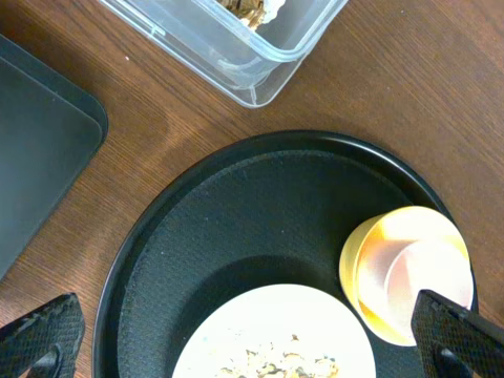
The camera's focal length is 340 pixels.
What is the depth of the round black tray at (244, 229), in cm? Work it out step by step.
Physical size ≈ 30.2 cm
Opposite edges: (101, 301), (415, 174)
Size in the image = √((415 − 101)² + (301 − 174)²) = 339 px
Distance from the camera = focal length × physical size / size in the image = 340 × 30.2 / 339 = 30.3 cm
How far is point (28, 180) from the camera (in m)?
0.262
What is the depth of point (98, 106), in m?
0.276
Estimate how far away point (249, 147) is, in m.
0.298
